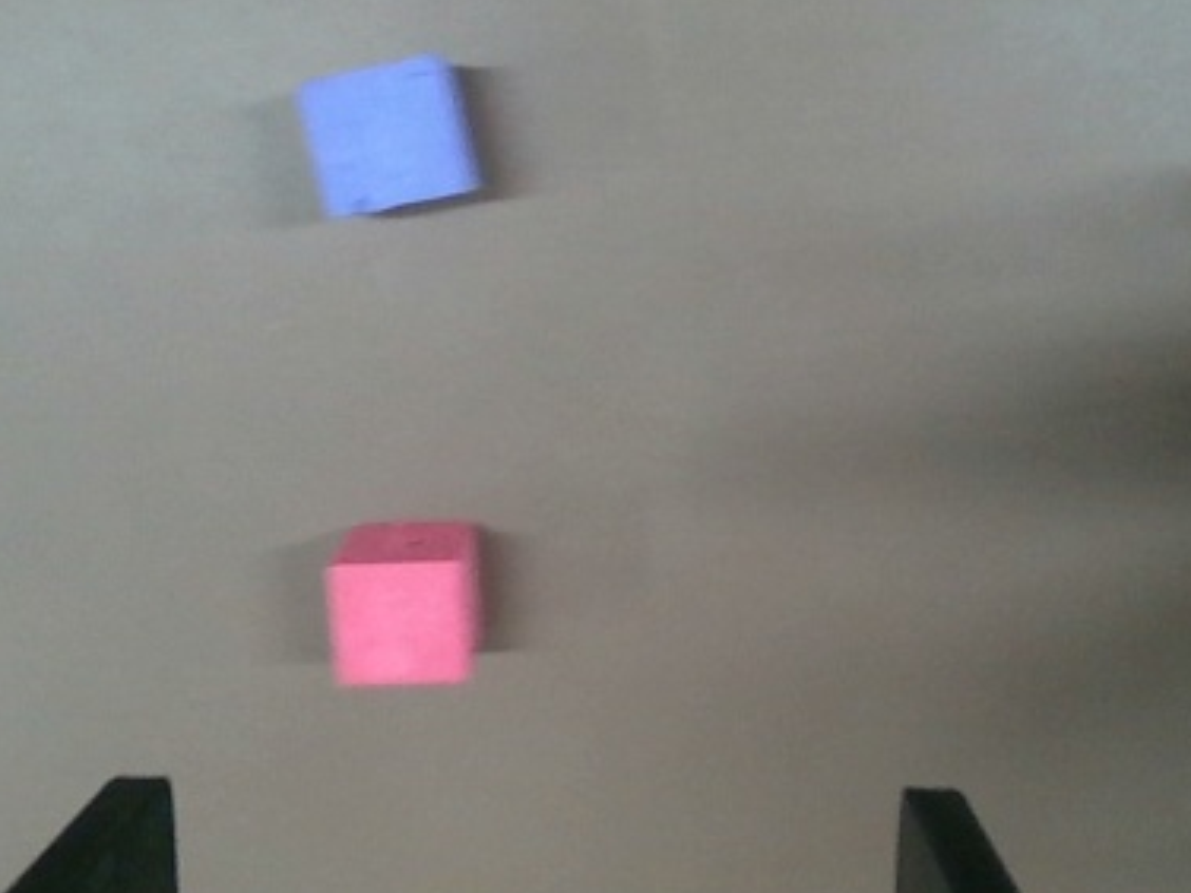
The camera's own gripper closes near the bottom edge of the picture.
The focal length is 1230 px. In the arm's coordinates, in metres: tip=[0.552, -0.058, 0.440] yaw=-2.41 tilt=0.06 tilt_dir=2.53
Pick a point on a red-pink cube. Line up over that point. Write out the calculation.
Red-pink cube: pixel (407, 606)
Spot straight below the gripper: (582, 386)
Offset right in the picture ≈ -0.082 m
Offset up in the picture ≈ -0.093 m
Picture right, in the arm's axes = (cos(yaw), sin(yaw)) = (cos(-2.41), sin(-2.41)) = (-0.744, -0.668)
Picture up, in the arm's axes = (-sin(yaw), cos(yaw)) = (0.668, -0.744)
Move = offset right × picture right + offset up × picture up = -0.082 × (-0.744, -0.668) + (-0.093) × (0.668, -0.744) = (-0.001, 0.124) m
Target = tip + move = (0.552, -0.058) + (-0.001, 0.124) = (0.551, 0.066) m
Distance to move = √((-0.001)² + 0.124²) = 0.124 m
Lined up to begin with (within 0.02 m)? 0.124 ≥ 0.02, so no
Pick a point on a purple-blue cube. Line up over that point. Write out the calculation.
Purple-blue cube: pixel (388, 134)
Spot straight below the gripper: (582, 386)
Offset right in the picture ≈ -0.079 m
Offset up in the picture ≈ 0.118 m
Picture right, in the arm's axes = (cos(yaw), sin(yaw)) = (cos(-2.41), sin(-2.41)) = (-0.744, -0.668)
Picture up, in the arm's axes = (-sin(yaw), cos(yaw)) = (0.668, -0.744)
Move = offset right × picture right + offset up × picture up = -0.079 × (-0.744, -0.668) + 0.118 × (0.668, -0.744) = (0.138, -0.035) m
Target = tip + move = (0.552, -0.058) + (0.138, -0.035) = (0.690, -0.093) m
Distance to move = √(0.138² + (-0.035)²) = 0.142 m
Lined up to begin with (within 0.02 m)? 0.142 ≥ 0.02, so no
